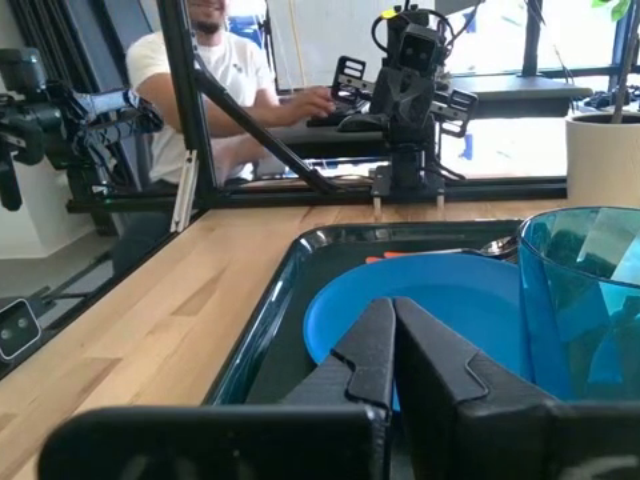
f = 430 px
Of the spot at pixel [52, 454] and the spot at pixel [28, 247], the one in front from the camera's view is the spot at pixel [52, 454].
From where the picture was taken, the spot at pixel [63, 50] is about 2.325 metres away.
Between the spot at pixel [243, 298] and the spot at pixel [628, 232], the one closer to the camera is the spot at pixel [628, 232].
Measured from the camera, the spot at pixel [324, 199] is 0.765 metres away.
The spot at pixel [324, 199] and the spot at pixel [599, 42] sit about 3.499 metres from each other.
